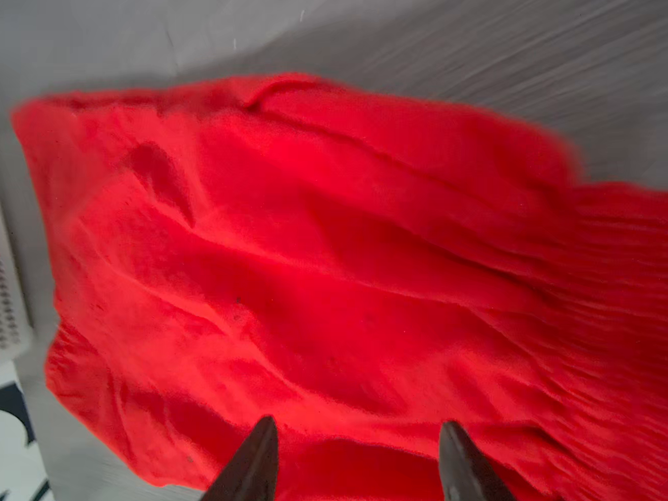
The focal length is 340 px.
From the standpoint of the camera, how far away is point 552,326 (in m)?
0.13

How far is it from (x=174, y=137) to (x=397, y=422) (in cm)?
20.5

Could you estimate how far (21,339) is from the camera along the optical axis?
0.51 metres

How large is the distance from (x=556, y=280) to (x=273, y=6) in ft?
0.64

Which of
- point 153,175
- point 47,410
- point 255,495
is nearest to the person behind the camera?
point 255,495

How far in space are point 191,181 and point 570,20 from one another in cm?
19.6

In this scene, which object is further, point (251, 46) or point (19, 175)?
point (19, 175)

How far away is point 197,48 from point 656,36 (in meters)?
0.24

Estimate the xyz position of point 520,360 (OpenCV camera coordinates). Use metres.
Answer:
(0.077, 0.042, 0.137)

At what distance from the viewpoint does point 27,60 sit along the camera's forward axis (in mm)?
382

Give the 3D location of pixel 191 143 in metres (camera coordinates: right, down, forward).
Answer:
(-0.082, -0.058, 0.204)

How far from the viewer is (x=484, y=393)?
0.477ft

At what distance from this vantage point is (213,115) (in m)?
0.19

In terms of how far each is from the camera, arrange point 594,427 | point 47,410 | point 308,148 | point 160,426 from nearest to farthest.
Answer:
point 594,427, point 308,148, point 160,426, point 47,410

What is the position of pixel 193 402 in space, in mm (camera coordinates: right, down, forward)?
(-108, 111, 280)

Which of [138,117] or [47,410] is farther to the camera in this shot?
[47,410]

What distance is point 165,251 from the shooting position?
0.24m

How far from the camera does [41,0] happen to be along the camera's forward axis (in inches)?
13.52

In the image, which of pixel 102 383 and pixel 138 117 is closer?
pixel 138 117

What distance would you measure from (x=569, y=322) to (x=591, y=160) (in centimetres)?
5.9

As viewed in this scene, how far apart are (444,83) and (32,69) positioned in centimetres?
44.5

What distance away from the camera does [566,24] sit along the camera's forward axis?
0.390ft

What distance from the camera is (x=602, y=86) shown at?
116 millimetres
